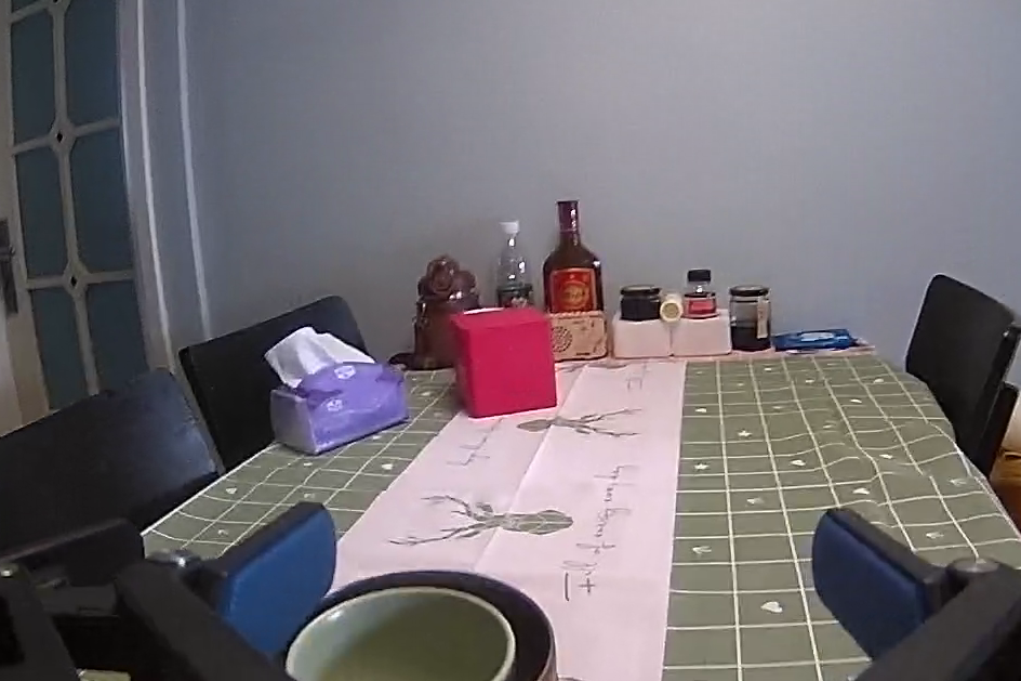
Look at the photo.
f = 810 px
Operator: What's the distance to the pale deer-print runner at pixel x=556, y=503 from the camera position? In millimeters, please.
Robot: approx. 746 mm
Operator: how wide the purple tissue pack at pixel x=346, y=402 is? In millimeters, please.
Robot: approx. 93 mm
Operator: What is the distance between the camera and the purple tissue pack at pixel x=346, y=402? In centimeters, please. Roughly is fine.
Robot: approx. 95 cm
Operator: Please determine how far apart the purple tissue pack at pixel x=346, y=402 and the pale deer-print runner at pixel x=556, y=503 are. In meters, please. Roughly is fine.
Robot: approx. 0.34 m
